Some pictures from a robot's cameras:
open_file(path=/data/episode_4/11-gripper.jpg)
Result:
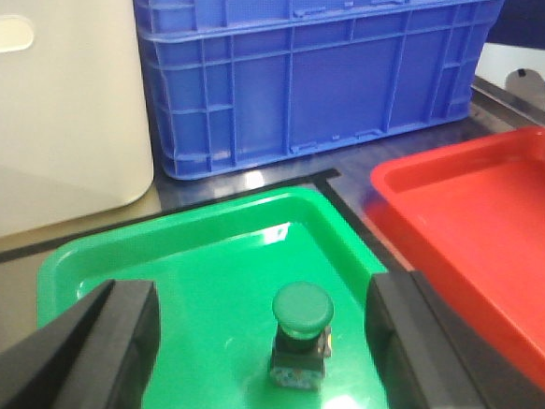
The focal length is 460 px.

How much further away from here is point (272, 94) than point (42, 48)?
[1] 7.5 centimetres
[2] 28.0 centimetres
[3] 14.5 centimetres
3
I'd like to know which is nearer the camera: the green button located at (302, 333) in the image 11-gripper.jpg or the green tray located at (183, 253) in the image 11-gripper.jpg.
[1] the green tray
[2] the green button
2
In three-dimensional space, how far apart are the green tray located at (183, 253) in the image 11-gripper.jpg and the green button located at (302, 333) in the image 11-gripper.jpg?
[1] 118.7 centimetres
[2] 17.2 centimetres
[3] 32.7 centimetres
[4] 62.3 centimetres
2
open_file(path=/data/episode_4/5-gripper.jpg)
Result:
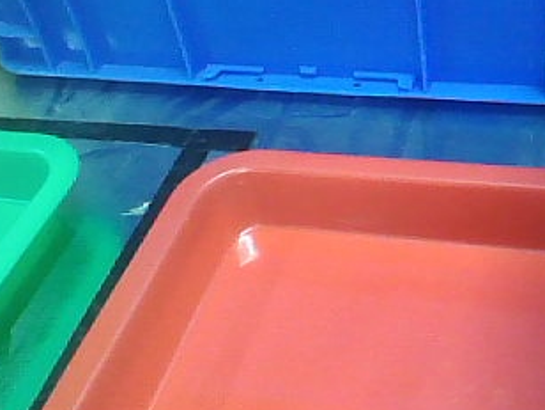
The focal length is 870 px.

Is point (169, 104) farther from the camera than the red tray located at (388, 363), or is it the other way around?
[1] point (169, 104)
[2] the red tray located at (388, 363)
1
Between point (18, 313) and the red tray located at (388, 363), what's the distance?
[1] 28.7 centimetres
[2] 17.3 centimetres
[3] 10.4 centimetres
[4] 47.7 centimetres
2
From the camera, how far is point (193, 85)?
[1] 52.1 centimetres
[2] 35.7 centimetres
1
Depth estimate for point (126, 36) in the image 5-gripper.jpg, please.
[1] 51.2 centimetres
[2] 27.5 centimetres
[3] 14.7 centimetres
1
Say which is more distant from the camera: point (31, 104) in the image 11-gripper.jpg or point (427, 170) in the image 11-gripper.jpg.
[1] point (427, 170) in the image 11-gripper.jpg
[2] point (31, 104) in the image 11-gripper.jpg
1
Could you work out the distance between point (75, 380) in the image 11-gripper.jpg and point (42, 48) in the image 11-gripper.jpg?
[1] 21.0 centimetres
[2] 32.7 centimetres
2
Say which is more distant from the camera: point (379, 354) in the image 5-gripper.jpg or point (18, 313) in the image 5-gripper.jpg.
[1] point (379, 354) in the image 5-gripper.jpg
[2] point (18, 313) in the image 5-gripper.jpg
2
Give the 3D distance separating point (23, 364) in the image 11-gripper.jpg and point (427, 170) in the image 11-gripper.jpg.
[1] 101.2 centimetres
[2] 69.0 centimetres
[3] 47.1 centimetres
3
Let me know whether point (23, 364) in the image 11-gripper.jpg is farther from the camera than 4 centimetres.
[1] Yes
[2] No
1
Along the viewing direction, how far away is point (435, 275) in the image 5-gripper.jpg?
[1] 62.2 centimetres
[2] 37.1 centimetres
2
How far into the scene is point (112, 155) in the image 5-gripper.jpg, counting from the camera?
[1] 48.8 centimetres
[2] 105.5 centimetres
1
